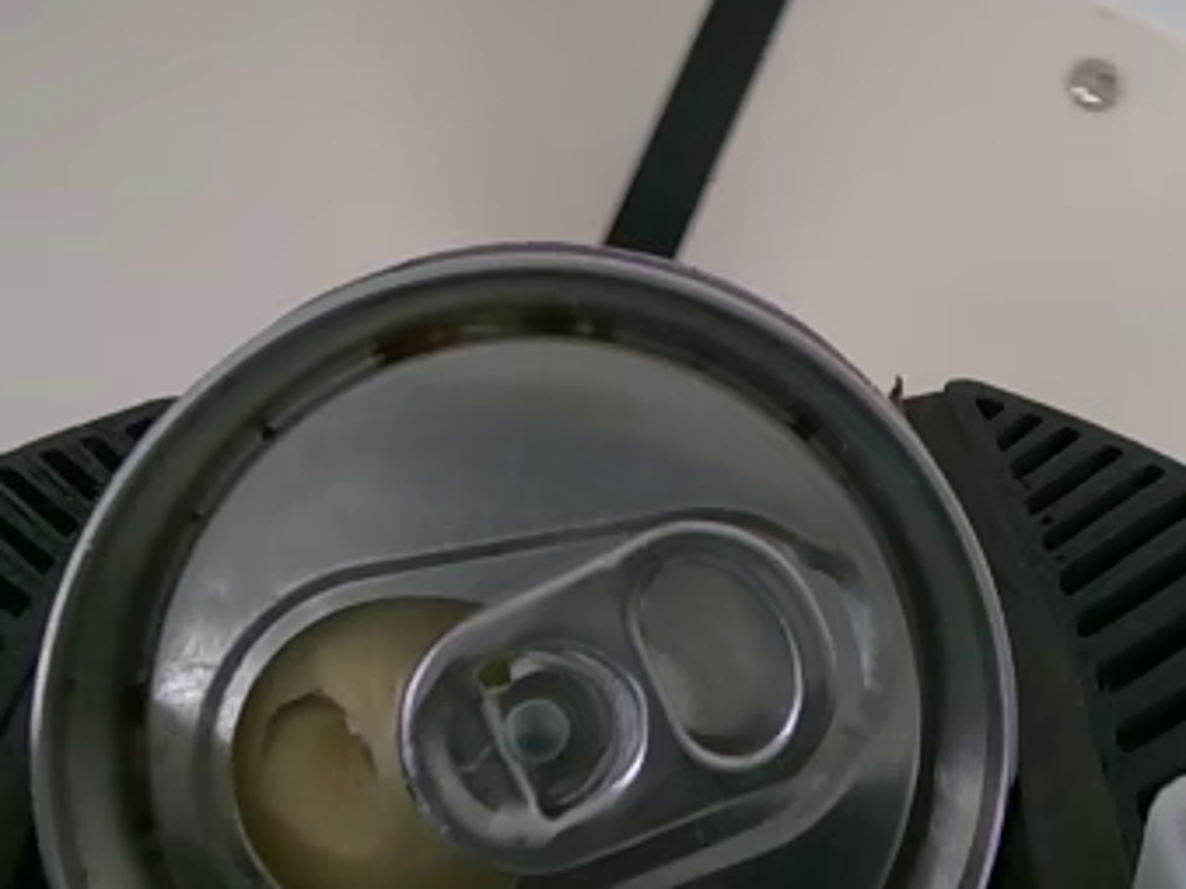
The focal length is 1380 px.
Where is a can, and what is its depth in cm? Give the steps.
Position in the image: (687, 729)
Edge pixels: (36, 713), (1009, 713)
Size in the image = 1009 − 36 = 973 px
Actual size ≈ 5.4 cm
Distance = focal length × actual size ÷ size in the image = 1380 × 5.4 ÷ 973 = 7.7 cm
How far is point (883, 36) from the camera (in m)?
0.341
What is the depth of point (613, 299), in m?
0.083
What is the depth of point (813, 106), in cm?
33.7
